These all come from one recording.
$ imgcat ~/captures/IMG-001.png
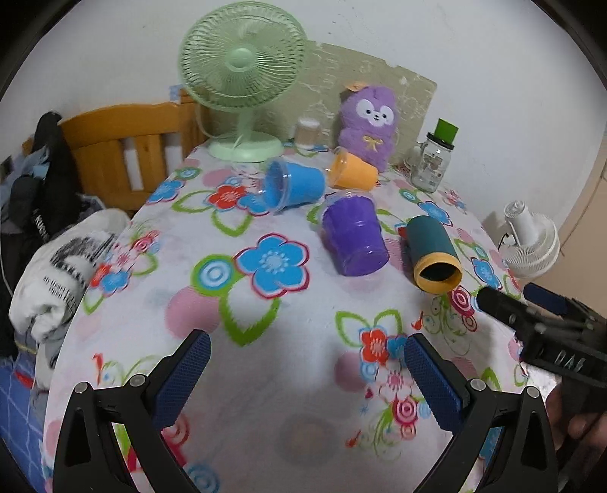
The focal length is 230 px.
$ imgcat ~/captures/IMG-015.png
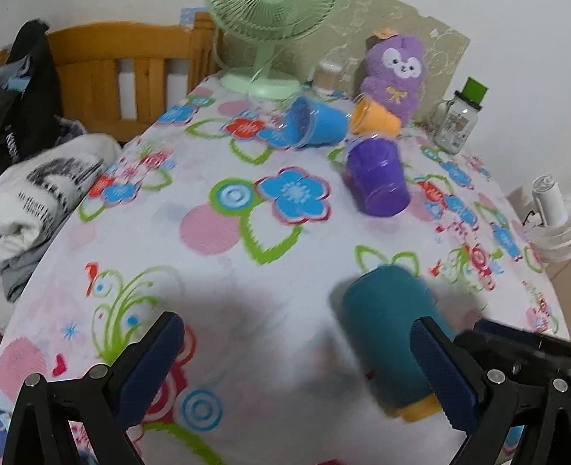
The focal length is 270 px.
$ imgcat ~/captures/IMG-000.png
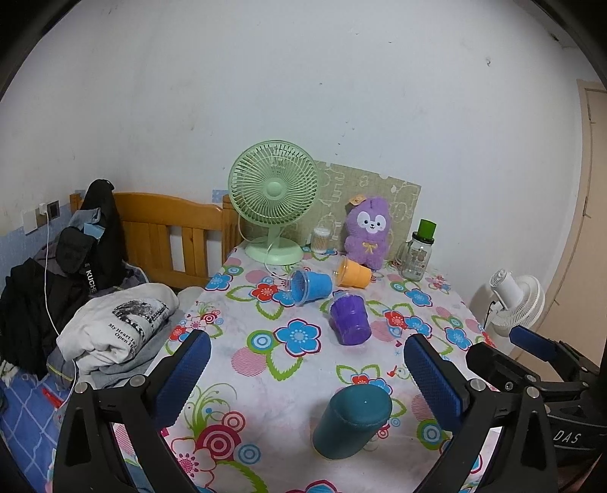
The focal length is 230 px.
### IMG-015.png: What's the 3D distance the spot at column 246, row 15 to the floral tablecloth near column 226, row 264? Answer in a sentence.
The distance separating the spot at column 246, row 15 and the floral tablecloth near column 226, row 264 is roughly 384 mm.

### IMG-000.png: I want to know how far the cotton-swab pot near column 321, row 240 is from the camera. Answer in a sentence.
From where the picture was taken, the cotton-swab pot near column 321, row 240 is about 744 mm away.

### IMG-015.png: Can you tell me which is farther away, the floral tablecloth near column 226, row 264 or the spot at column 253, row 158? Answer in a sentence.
As for the floral tablecloth near column 226, row 264 and the spot at column 253, row 158, the farther away is the spot at column 253, row 158.

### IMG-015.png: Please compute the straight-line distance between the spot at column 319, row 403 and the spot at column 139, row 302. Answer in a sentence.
Measured point to point, the spot at column 319, row 403 and the spot at column 139, row 302 are 150 mm apart.

